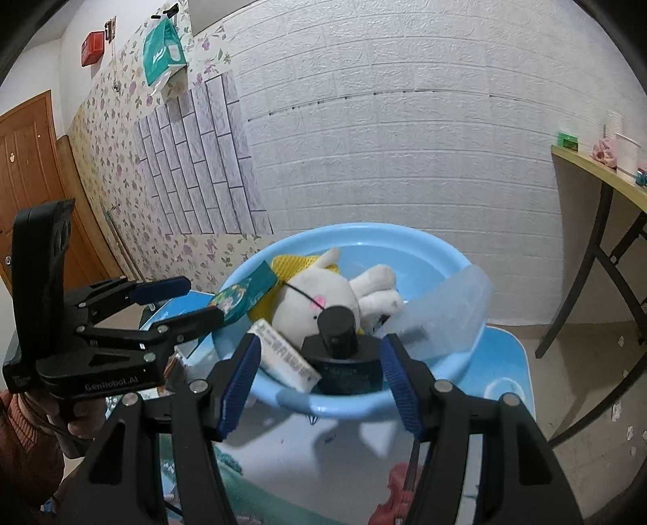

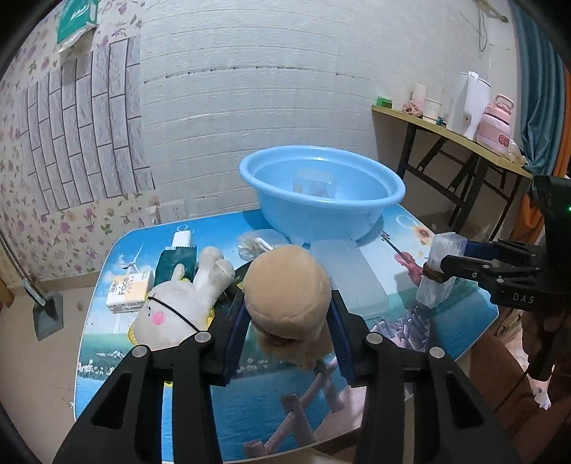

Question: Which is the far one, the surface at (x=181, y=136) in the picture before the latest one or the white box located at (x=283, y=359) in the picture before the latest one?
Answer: the surface at (x=181, y=136) in the picture before the latest one

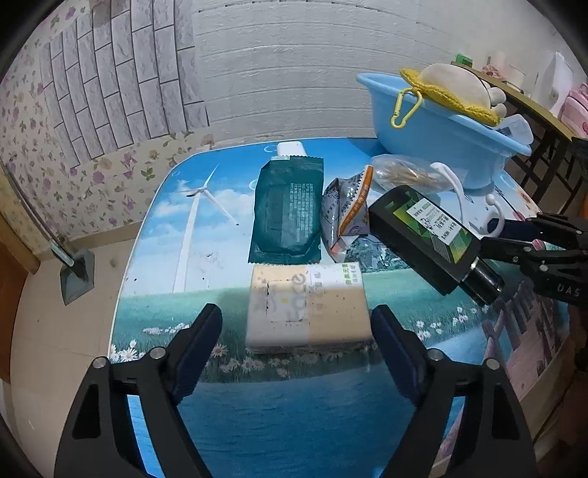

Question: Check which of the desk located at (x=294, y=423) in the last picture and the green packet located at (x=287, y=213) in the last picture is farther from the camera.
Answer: the green packet

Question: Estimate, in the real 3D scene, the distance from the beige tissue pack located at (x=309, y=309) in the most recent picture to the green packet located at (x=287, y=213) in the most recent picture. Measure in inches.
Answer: ~2.9 inches

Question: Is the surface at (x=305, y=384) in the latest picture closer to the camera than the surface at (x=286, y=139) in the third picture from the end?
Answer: yes

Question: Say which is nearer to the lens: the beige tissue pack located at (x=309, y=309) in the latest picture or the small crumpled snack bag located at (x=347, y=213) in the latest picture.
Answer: the beige tissue pack

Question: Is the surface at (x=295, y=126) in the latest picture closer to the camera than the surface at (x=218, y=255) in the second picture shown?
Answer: no

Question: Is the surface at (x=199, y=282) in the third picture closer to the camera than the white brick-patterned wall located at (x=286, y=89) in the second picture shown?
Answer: yes

